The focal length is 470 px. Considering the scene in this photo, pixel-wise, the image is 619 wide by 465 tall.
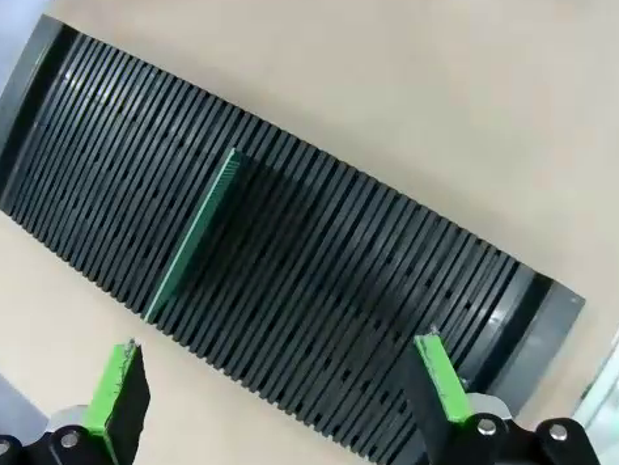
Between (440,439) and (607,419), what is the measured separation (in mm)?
496

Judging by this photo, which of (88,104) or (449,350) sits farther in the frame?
(88,104)

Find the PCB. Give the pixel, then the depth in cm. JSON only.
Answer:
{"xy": [191, 237], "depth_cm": 32.3}

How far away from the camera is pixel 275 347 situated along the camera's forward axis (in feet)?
1.08

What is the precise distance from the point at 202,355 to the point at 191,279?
0.190ft

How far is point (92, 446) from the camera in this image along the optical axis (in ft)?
0.28

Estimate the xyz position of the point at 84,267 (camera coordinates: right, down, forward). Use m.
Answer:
(-0.184, 0.030, 0.359)

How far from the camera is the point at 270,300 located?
0.33m

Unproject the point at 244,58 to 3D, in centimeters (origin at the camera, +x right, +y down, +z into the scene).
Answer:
(-5.1, -13.8, 35.7)

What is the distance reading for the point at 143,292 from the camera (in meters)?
0.35

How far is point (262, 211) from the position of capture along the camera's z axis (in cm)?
33.3

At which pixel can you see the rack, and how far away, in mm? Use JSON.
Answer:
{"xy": [309, 277], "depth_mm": 326}

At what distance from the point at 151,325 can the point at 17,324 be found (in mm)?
159

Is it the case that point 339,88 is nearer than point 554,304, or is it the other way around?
point 554,304

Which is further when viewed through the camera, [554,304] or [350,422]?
[350,422]

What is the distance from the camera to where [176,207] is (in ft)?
1.12

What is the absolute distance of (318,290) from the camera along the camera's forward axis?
0.33 meters

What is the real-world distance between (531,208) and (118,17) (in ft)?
1.26

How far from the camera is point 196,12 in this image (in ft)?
1.19
